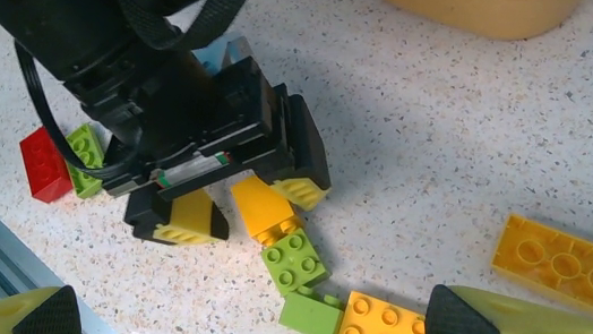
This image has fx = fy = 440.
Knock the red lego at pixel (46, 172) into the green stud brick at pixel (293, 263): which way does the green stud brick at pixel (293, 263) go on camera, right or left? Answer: right
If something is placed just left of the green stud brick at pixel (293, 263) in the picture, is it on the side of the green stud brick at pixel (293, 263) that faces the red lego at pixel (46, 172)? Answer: yes
